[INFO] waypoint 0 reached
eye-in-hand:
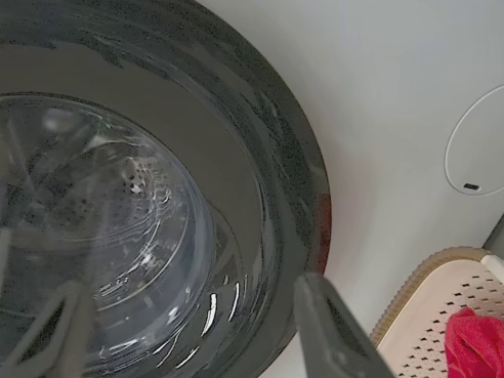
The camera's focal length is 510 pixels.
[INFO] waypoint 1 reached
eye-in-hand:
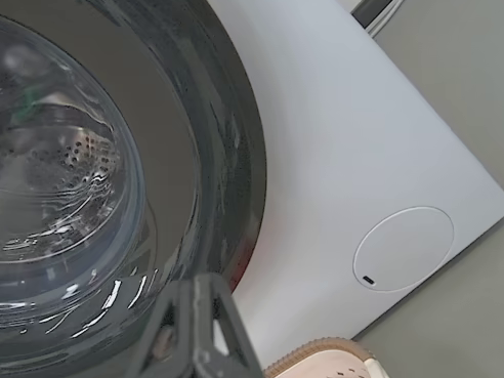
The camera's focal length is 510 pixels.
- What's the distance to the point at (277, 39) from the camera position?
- 412 mm
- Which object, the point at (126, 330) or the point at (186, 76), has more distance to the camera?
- the point at (126, 330)
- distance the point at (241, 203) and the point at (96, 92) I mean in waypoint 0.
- 151 mm
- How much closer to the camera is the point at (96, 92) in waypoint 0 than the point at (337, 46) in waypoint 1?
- 61 mm
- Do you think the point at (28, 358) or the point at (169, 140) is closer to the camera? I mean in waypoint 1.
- the point at (169, 140)
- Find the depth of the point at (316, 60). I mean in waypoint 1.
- 429 mm
